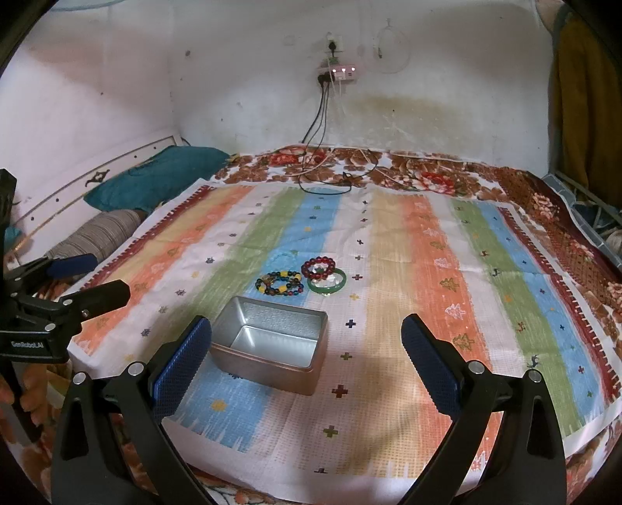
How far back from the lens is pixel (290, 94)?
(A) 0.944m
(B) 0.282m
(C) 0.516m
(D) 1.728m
A
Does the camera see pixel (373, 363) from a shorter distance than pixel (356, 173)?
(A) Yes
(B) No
A
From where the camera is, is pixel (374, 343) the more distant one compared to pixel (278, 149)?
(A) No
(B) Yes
A
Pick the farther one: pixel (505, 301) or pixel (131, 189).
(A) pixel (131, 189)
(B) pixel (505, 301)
A
